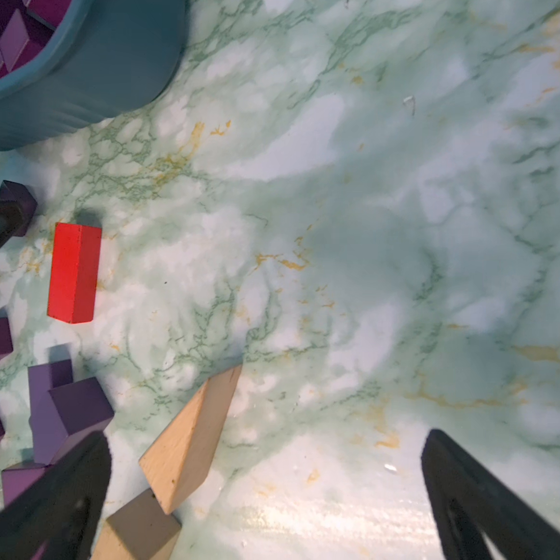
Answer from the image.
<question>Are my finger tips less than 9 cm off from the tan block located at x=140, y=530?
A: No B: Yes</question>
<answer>A</answer>
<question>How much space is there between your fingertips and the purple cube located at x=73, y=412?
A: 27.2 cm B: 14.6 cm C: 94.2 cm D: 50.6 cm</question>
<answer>B</answer>
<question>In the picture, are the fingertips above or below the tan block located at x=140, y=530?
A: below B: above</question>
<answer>B</answer>
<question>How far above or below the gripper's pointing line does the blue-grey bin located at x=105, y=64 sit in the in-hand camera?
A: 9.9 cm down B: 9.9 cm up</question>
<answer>B</answer>
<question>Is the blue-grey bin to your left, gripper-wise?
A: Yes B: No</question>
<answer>A</answer>
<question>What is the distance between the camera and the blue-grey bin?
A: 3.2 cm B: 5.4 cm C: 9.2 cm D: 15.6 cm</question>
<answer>D</answer>
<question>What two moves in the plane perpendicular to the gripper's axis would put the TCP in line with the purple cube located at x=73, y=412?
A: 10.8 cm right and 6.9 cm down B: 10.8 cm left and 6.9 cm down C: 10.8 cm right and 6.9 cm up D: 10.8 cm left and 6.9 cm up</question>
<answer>B</answer>
